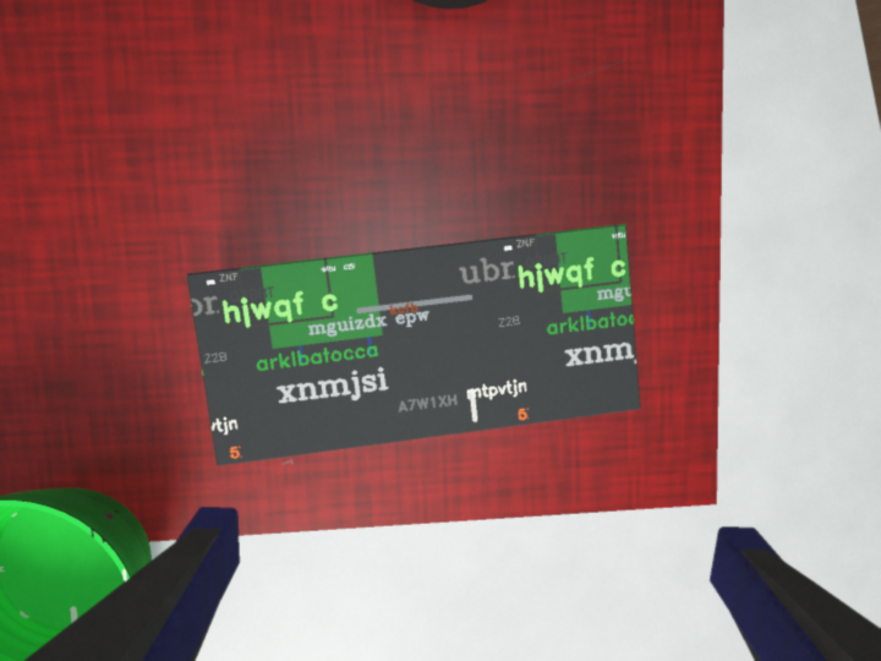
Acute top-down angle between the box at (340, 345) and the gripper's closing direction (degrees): 9
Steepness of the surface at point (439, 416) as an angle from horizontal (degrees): 0
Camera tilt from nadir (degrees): 8
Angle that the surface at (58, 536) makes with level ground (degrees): 0
